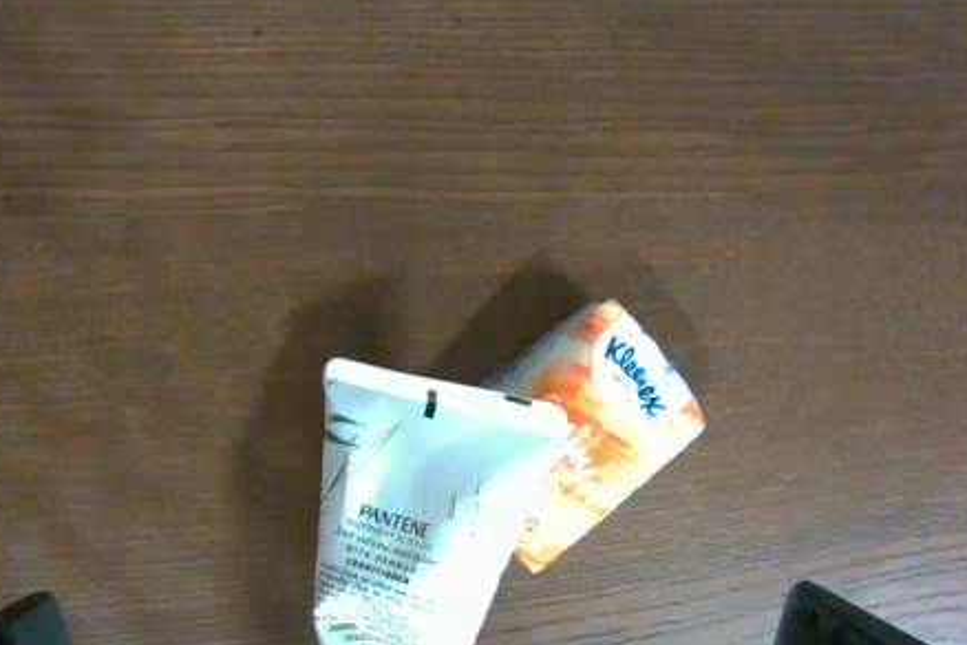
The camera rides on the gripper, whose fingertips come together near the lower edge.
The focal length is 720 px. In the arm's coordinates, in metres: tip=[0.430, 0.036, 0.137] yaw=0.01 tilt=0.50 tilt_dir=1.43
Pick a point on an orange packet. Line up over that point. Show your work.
Orange packet: at (594, 367)
Going straight down, the gripper lands at: (394, 514)
Error right in the image ≈ 0.061 m
Error up in the image ≈ 0.042 m
Image right, in the arm's axes = (cos(yaw), sin(yaw)) = (cos(0.01), sin(0.01)) = (1.000, 0.010)
Image up, in the arm's axes = (-sin(yaw), cos(yaw)) = (-0.010, 1.000)
Move = error right × image right + error up × image up = 0.061 × (1.000, 0.010) + 0.042 × (-0.010, 1.000) = (0.061, 0.043) m
Goal = tip + move = (0.430, 0.036) + (0.061, 0.043) = (0.491, 0.079) m
Length of the move = √(0.061² + 0.043²) = 0.075 m
Already lined up (within 0.02 m)? 0.075 ≥ 0.02, so no
